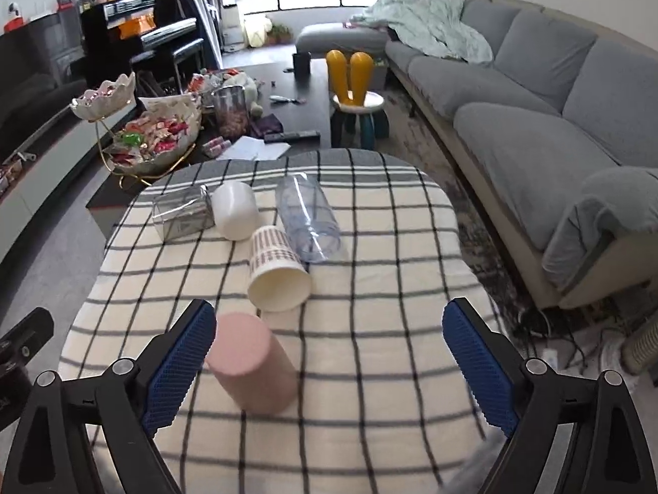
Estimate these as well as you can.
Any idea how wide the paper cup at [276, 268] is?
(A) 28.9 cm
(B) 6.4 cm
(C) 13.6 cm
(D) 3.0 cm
B
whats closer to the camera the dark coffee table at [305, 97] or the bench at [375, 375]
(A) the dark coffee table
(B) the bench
B
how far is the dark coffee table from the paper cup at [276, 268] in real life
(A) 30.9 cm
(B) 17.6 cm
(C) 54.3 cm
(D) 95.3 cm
D
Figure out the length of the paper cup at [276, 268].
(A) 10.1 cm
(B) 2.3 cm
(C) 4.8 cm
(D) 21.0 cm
A
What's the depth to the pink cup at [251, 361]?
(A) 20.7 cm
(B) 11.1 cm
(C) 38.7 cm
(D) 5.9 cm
A
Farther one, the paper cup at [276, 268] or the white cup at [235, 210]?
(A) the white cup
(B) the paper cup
A
